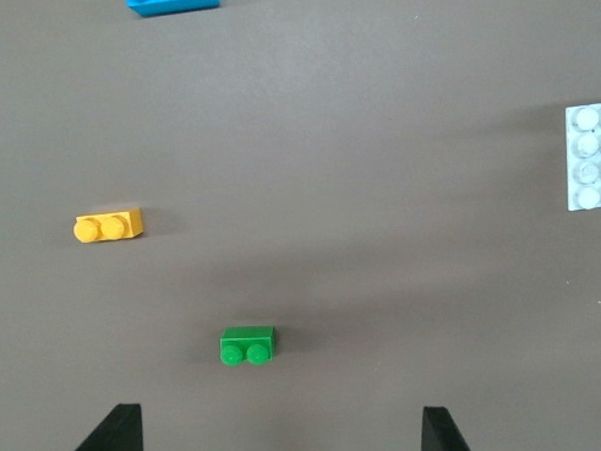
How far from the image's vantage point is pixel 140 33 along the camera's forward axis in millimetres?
559

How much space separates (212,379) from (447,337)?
0.32m

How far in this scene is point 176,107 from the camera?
1.878 feet

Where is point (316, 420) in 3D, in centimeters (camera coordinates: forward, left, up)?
(64.0, -2.2, -26.7)

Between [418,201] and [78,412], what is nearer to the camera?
[418,201]

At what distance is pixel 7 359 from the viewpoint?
0.63 m

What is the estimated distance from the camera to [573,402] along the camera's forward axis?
630 millimetres

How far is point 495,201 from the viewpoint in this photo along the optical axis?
0.58 m

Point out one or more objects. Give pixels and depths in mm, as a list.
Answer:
- green brick (246, 343): 576 mm

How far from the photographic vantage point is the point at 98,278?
61.0 cm

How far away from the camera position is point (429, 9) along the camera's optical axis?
1.798 feet

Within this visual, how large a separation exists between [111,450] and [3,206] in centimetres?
57.1

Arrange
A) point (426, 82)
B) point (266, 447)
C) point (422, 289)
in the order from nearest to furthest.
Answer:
1. point (426, 82)
2. point (422, 289)
3. point (266, 447)

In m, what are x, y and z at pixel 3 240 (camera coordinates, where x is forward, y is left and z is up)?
(0.603, 0.373, -0.020)

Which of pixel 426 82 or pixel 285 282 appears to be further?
pixel 285 282

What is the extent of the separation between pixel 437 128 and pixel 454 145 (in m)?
0.03

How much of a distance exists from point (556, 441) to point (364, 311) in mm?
336

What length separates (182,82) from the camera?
56.7 cm
